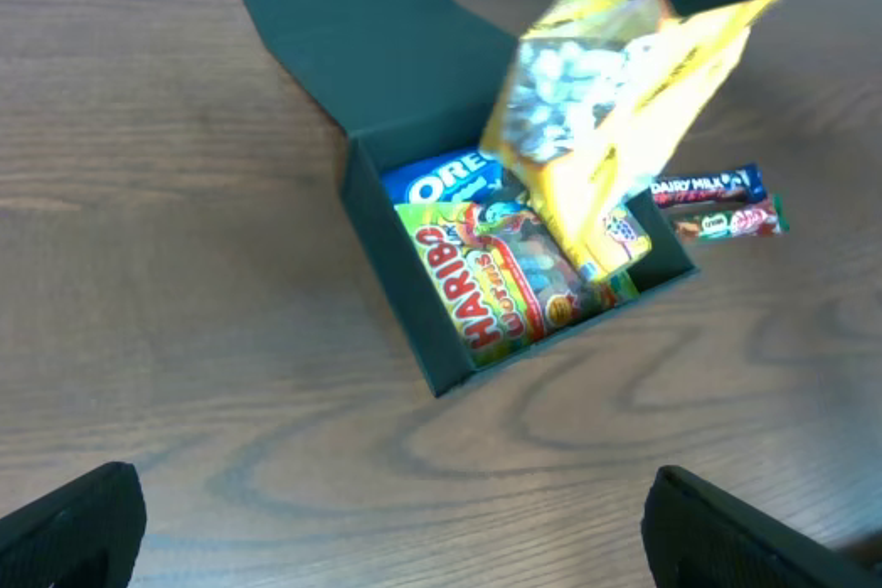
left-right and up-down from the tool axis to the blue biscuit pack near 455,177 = right by 2.1 in, down by 1.3 in
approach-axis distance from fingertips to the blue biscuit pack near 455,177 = 14.4 in
